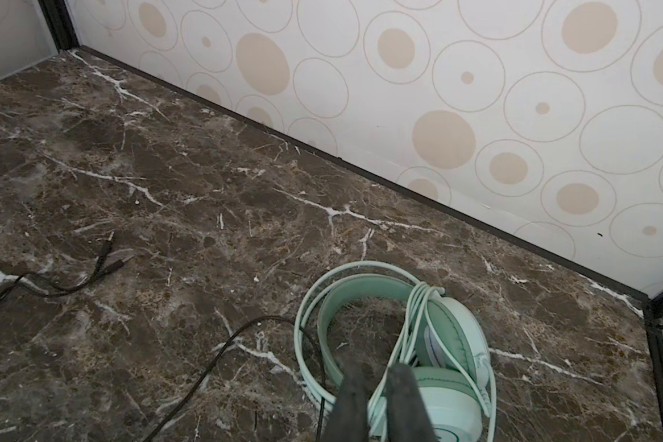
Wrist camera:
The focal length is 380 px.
What distance along the pointing axis separates the jaws from the mint-green plastic headset at pixel (442, 340)?

~21.6 cm

Determine the left-right offset of the mint-green plastic headset at pixel (442, 340) from the fingertips.

6.9 cm to the right

